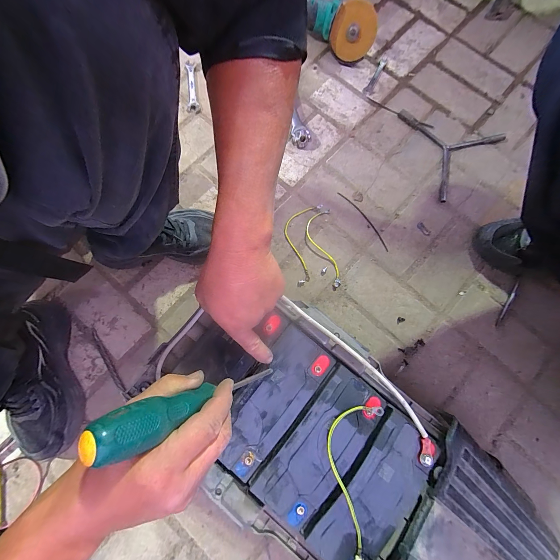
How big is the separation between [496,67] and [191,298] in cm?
88.1

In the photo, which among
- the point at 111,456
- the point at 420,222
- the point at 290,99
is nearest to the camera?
the point at 111,456

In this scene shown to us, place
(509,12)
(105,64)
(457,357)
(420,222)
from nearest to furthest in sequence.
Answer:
1. (105,64)
2. (457,357)
3. (420,222)
4. (509,12)

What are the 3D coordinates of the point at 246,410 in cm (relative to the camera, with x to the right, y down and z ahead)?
(-3.9, 15.5, 30.2)

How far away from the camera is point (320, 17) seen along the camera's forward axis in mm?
573

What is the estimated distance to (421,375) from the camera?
47.4cm

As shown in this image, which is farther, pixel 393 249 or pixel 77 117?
pixel 393 249

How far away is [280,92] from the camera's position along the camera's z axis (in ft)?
0.657

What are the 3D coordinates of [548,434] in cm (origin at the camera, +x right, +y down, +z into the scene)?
(48.0, 27.6, 45.6)

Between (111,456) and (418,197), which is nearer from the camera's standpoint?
(111,456)

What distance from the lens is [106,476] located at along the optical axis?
0.530ft

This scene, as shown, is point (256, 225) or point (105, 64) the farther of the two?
point (256, 225)

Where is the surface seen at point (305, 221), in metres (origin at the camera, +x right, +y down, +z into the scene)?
(0.055, -0.125, 0.541)

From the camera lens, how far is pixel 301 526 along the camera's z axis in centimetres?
28.8

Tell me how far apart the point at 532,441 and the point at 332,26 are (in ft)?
3.047

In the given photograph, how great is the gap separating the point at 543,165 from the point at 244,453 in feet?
1.459

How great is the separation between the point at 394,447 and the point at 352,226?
0.396 meters

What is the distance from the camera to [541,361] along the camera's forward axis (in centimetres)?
47.7

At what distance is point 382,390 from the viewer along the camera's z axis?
32.9 centimetres

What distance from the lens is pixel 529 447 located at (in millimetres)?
450

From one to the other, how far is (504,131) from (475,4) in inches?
14.15

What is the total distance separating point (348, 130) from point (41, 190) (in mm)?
605

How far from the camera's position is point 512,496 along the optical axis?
341 mm
